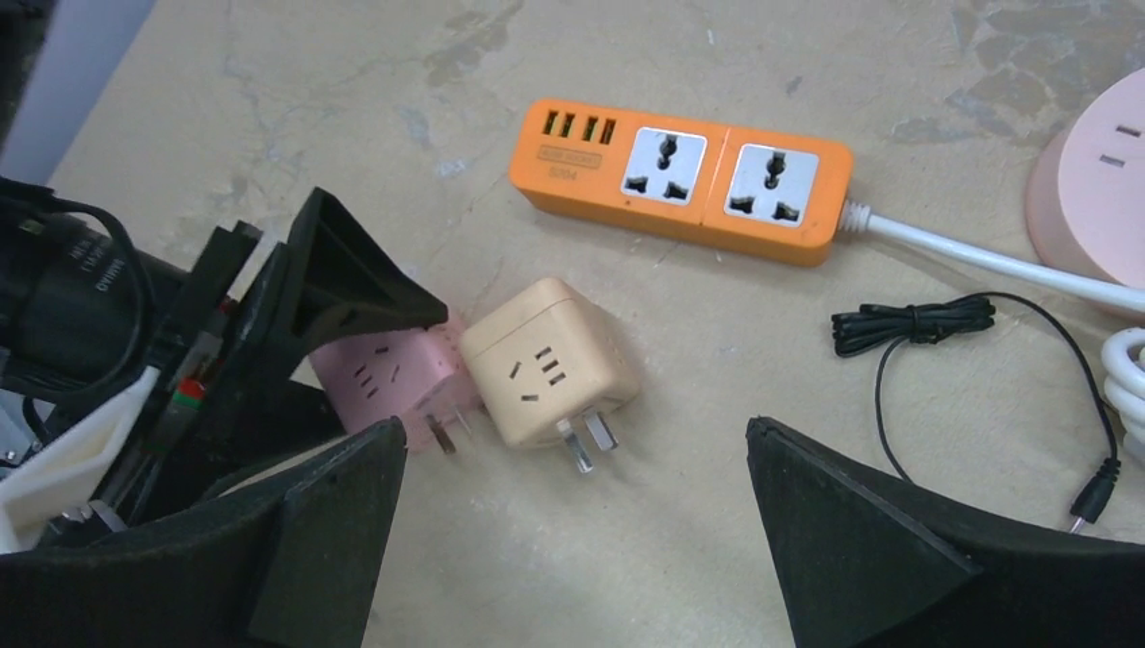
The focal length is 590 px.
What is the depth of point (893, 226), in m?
0.253
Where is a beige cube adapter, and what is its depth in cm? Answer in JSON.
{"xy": [554, 377], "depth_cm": 24.3}
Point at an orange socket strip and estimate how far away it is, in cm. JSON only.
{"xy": [733, 188], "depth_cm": 26.0}
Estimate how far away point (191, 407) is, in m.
0.182
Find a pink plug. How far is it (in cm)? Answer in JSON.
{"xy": [392, 374], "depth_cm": 26.5}
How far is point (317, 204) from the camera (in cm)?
22.7
